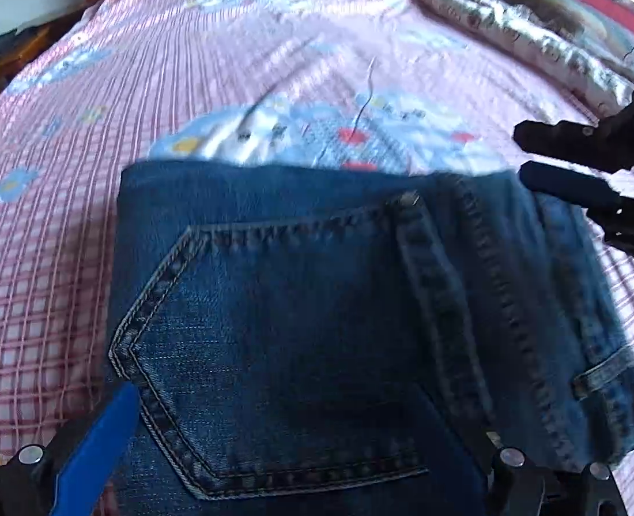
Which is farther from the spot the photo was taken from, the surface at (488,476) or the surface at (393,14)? The surface at (393,14).
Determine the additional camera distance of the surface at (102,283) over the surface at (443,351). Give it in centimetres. 3.1 cm.
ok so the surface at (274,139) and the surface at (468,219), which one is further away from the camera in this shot The surface at (274,139).
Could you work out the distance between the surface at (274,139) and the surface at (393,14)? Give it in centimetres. 63.2 cm.
